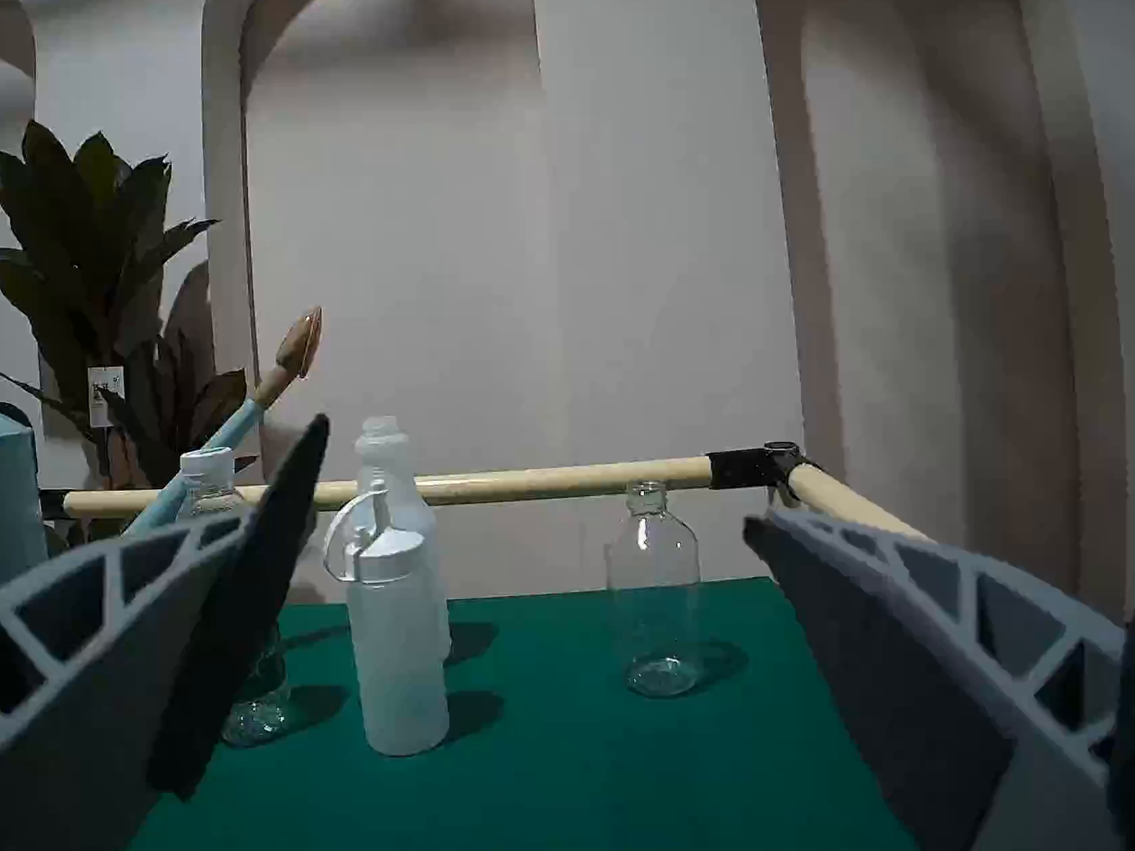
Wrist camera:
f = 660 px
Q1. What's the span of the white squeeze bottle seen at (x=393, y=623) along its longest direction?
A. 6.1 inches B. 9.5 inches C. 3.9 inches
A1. A. 6.1 inches

